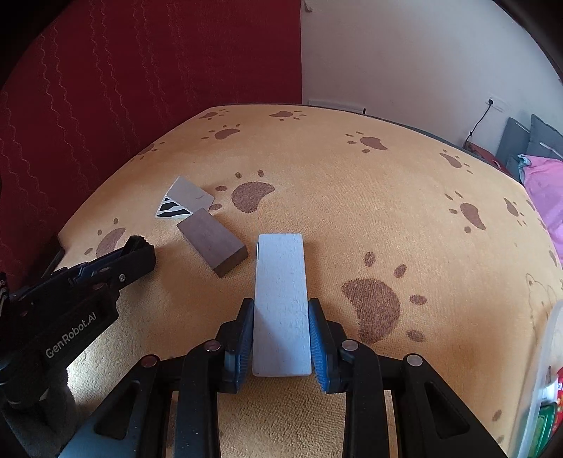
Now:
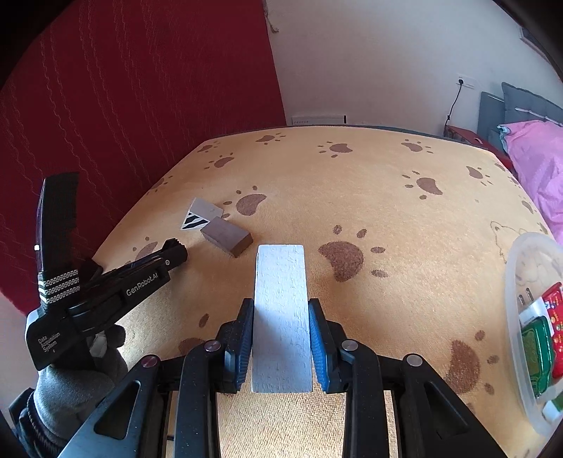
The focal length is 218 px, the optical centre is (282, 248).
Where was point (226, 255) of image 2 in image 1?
[207, 269]
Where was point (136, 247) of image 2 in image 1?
[102, 230]
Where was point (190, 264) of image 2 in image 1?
[158, 272]
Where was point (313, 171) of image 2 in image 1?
[339, 165]
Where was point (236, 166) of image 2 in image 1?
[241, 142]
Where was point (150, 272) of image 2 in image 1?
[79, 316]
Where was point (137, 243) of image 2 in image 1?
[106, 224]
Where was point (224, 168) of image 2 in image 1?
[226, 142]
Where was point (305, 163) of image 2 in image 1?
[329, 152]
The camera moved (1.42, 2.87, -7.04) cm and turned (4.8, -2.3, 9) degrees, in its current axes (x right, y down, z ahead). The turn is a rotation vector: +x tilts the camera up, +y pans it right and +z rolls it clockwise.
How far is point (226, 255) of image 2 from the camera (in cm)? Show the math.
In image 1: (207, 269)
Lens distortion: small
Without the rotation = (207, 269) rotated by (-4.8, 2.3, -9) degrees = (221, 298)
Parallax in y = 298 - 255 = 43 px
Pixels from centre = 298 - 248 = 50 px
Depth = (focal length * move down - pixels from centre * move ahead) / parallax = (218 * 2.87 - 50 * (-7.04)) / 43 = (625.66 - (-352)) / 43 = 977.66 / 43 = 22.7 cm
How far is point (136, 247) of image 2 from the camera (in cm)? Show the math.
In image 1: (102, 230)
Lens distortion: too large to triangulate
Depth by eye ≈ 26.3 cm
